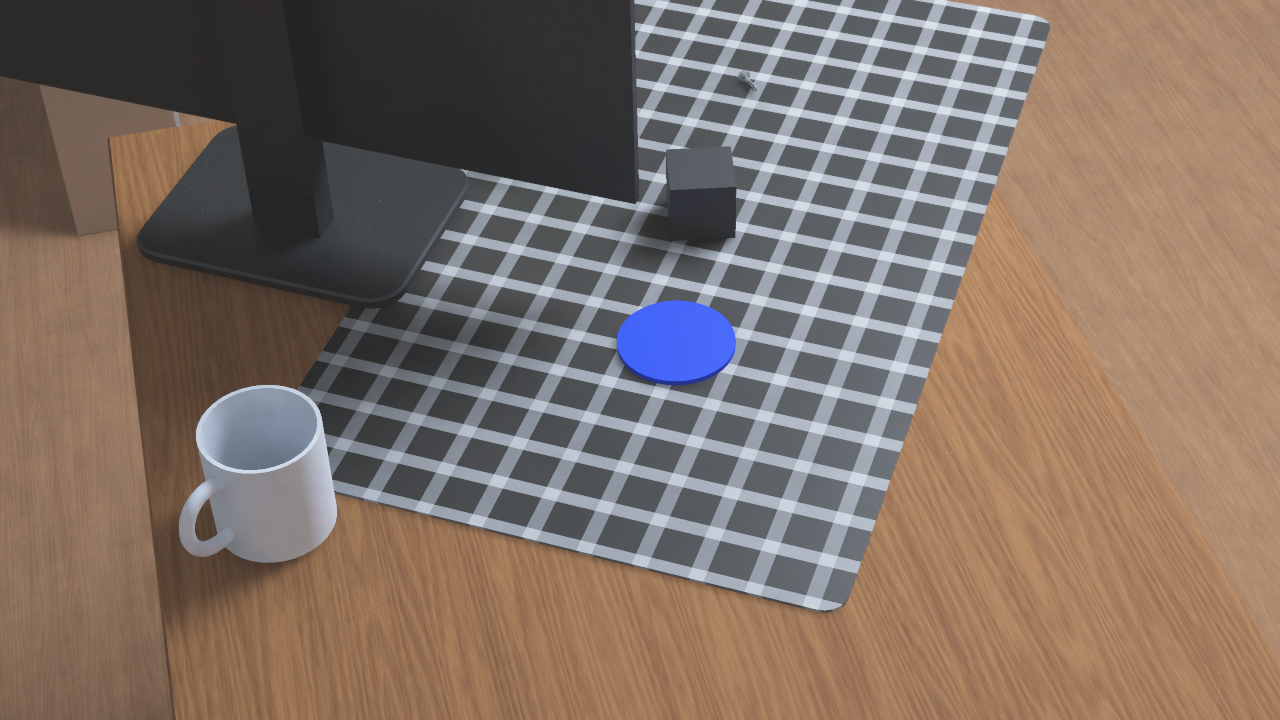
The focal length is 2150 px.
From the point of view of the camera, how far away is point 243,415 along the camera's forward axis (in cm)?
141.4

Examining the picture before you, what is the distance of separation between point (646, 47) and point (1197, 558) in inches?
26.76

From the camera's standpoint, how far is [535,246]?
1.633 m

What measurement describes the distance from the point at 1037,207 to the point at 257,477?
159.2 cm

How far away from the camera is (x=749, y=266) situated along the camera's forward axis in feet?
5.285

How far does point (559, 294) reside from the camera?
159.2 centimetres

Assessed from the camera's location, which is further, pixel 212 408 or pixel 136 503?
pixel 136 503

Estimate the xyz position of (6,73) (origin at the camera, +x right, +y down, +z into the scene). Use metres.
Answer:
(-0.489, -0.221, 1.661)

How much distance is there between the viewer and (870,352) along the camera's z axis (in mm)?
1540

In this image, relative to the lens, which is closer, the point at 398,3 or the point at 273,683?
the point at 273,683

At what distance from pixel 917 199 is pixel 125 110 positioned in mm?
1281

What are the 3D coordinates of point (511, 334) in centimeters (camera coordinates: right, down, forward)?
(-9.3, -1.8, 156.1)

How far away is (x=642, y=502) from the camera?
1.437 metres

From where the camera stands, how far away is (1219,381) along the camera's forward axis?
249.4 centimetres

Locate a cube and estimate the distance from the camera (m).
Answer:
(701, 193), 1.604 m

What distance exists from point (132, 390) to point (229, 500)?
1.196 m

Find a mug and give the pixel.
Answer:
[268, 498]

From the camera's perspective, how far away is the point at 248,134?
1580 mm

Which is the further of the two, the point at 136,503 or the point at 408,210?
the point at 136,503
